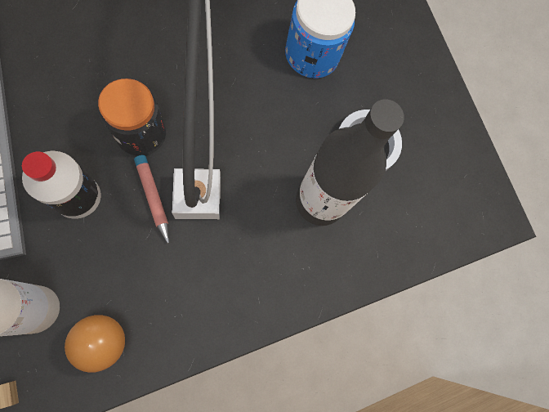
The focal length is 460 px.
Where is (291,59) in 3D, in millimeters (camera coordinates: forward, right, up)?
(709, 26, 224)

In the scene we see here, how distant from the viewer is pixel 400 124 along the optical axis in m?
0.39

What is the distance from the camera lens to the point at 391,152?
69.2 centimetres

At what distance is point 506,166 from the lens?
1.51 meters

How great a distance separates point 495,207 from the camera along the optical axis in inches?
27.88

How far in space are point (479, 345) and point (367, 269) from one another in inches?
35.93

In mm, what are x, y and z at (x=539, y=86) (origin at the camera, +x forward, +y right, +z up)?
(1600, 948, 429)

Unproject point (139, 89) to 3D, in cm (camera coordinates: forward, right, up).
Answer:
(58.6, -16.6, 14.4)

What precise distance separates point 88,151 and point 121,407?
0.84 metres

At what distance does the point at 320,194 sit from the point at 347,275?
6.71 inches

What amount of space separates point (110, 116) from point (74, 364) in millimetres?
295

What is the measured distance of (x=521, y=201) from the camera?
148.9 cm

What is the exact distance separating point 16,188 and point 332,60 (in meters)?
0.47

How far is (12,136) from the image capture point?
66.5 centimetres

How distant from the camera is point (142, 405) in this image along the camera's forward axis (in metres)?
1.25

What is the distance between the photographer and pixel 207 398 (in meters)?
1.27

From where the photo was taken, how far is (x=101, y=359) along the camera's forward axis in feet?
1.82
